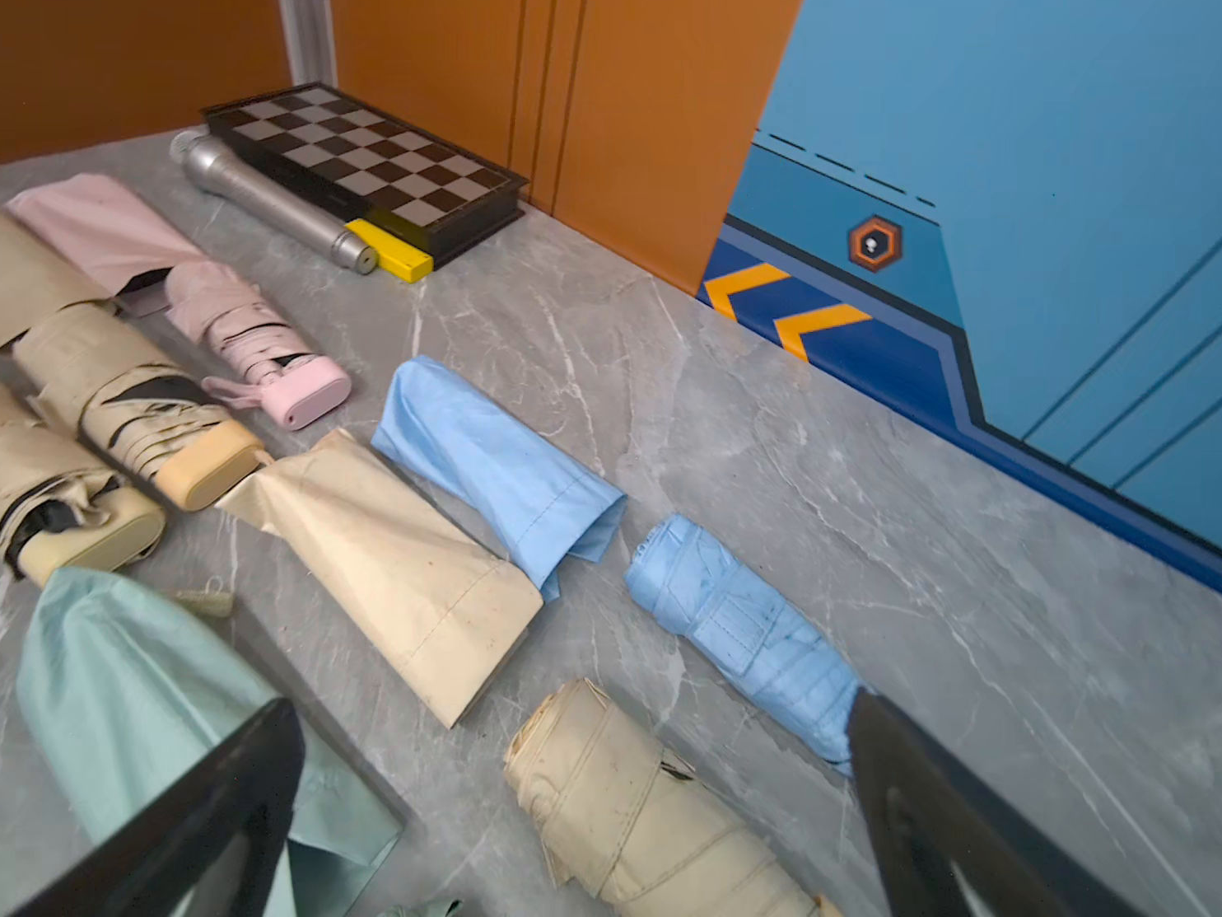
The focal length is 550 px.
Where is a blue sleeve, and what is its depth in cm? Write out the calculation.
Location: (450, 434)
Endpoints: (394, 378), (599, 559)
Size in pixels = √((599 − 394)² + (559 − 378)²) = 273 px
Physical size ≈ 17.5 cm
Distance from the camera = focal length × physical size / size in pixels = 550 × 17.5 / 273 = 35.3 cm
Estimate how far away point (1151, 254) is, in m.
0.396
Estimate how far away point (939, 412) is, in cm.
53.0
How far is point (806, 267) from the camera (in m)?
0.539
